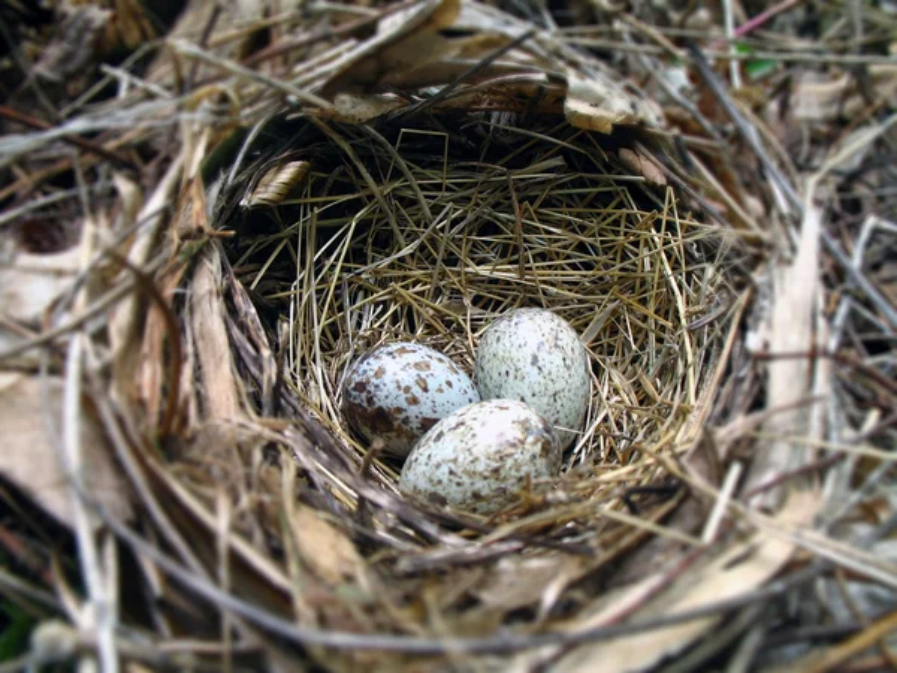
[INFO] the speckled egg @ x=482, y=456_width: 1.4 centimeters
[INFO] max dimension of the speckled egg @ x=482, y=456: 2.1 centimeters
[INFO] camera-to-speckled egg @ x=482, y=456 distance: 11.9 centimeters
